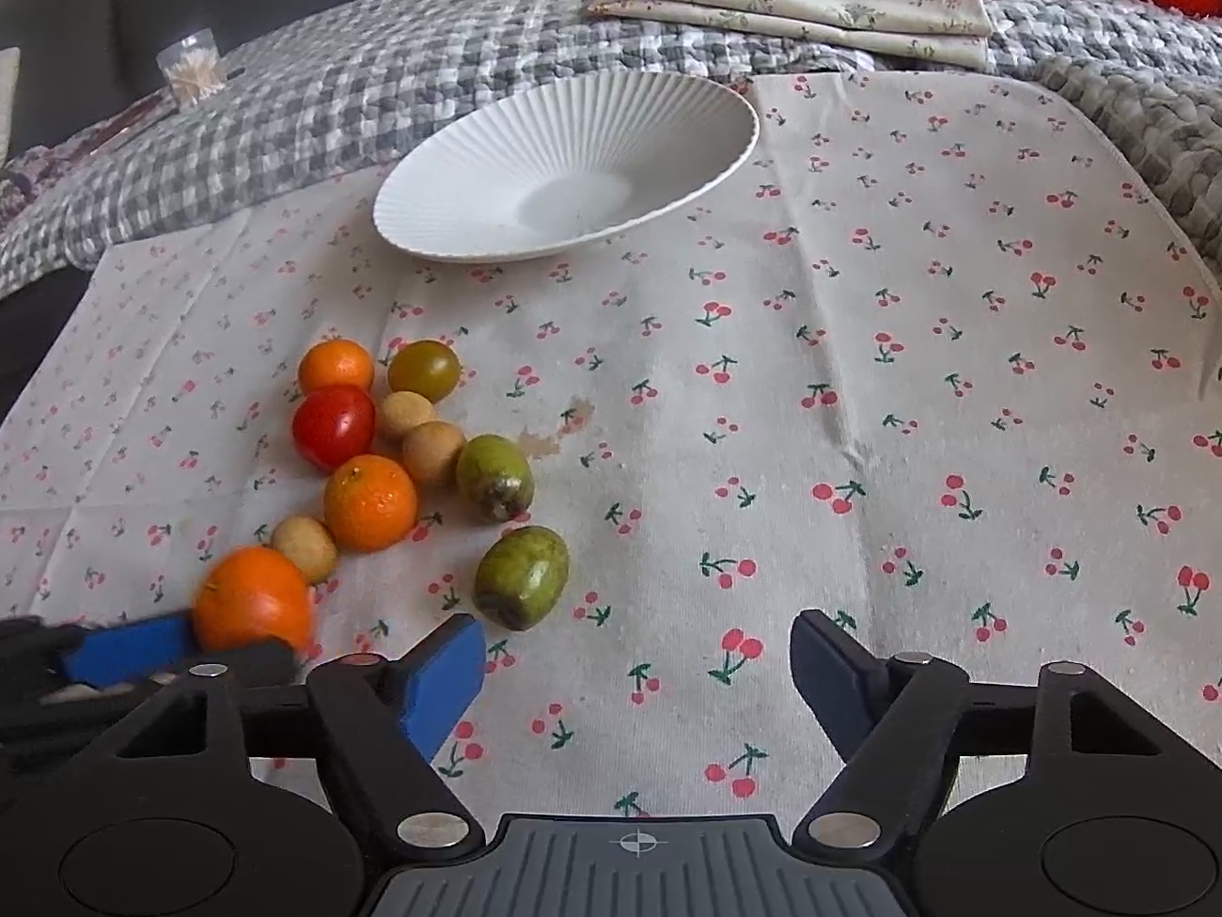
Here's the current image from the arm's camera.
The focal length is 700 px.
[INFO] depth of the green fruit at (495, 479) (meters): 0.241
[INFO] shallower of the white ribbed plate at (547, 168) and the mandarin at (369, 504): mandarin
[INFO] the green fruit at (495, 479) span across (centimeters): 3.2
